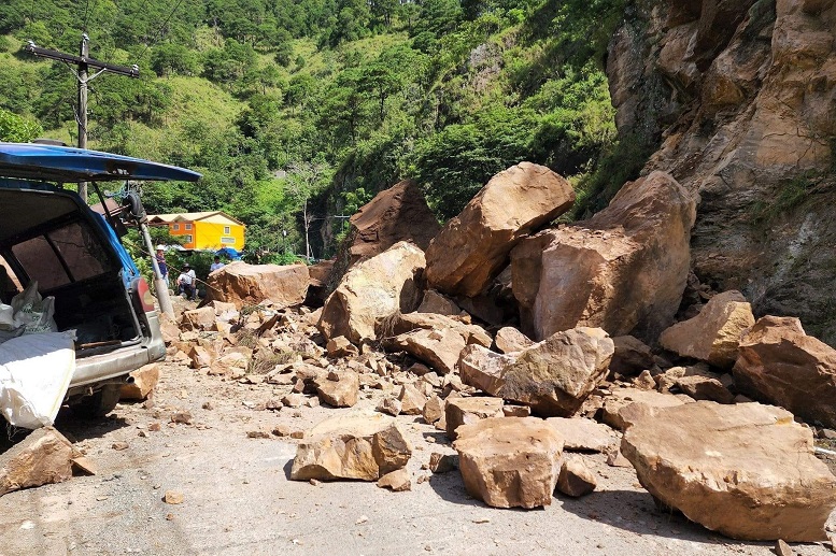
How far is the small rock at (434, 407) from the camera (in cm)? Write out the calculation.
Endpoints: (433, 394), (432, 424)
Real size ≈ 23.5 cm
Size in pixels = sqrt((433 - 432)^2 + (424 - 394)^2) = 30 px
Focal length ≈ 600 px
Depth = focal length * real size / size in pixels = 600 * 23.5 / 30 = 470.0 cm
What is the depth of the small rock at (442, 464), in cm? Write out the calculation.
Endpoints: (428, 462), (458, 462)
Real size ≈ 18.8 cm
Size in pixels = 458 - 428 = 30 px
Depth = focal length * real size / size in pixels = 600 * 18.8 / 30 = 376.0 cm
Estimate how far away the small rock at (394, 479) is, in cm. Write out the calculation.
Endpoints: (376, 483), (411, 482)
Real size ≈ 20.1 cm
Size in pixels = sqrt((411 - 376)^2 + (483 - 482)^2) = 35 px
Depth = focal length * real size / size in pixels = 600 * 20.1 / 35 = 344.6 cm
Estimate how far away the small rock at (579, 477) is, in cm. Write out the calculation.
Endpoints: (576, 455), (576, 498)
Real size ≈ 24.4 cm
Size in pixels = 498 - 455 = 43 px
Depth = focal length * real size / size in pixels = 600 * 24.4 / 43 = 340.5 cm
